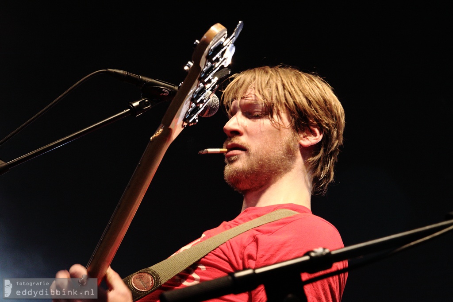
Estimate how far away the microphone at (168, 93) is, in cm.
326.8
